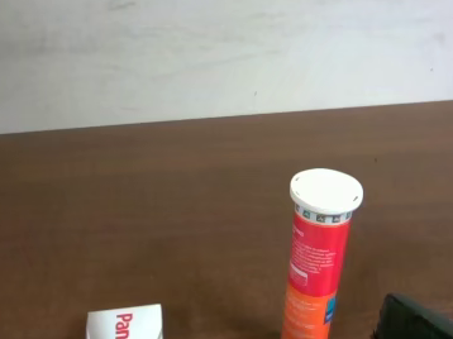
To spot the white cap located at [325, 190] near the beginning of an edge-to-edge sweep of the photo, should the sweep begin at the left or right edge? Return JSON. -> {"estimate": "right"}
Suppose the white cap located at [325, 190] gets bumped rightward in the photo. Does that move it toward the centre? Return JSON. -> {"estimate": "no"}
